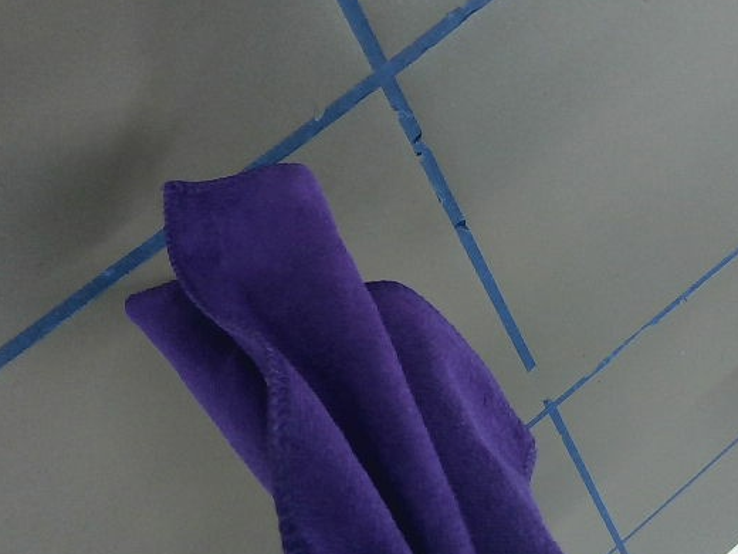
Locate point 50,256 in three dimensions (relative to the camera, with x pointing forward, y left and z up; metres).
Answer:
(0.341, 0.160, 0.010)

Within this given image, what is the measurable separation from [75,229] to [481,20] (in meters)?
0.253

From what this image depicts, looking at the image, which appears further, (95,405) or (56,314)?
(95,405)

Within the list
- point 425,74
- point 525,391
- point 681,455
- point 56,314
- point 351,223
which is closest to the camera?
point 56,314

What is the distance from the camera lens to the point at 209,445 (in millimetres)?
454

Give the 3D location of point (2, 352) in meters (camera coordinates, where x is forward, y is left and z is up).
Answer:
(0.353, 0.191, -0.040)

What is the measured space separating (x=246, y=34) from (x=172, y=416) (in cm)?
23.9

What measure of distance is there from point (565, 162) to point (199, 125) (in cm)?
26.7

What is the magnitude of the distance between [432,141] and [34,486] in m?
0.319

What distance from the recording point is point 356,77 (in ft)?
1.211

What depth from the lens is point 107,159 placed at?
12.99 inches

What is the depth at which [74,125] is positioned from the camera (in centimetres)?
31.6

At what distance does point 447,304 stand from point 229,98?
0.230 meters

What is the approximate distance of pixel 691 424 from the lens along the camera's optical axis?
818 millimetres

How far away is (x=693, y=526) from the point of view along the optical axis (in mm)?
1025

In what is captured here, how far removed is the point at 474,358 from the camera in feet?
1.072

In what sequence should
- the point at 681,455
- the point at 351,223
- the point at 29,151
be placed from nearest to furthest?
the point at 29,151, the point at 351,223, the point at 681,455

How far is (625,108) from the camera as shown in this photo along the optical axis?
1.571ft

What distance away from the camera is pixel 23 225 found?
32.7cm

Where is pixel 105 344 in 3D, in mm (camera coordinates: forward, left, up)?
(380, 148, -38)

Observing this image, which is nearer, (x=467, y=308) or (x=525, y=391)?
(x=467, y=308)

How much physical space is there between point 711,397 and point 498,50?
609 millimetres

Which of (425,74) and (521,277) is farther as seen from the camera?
(521,277)
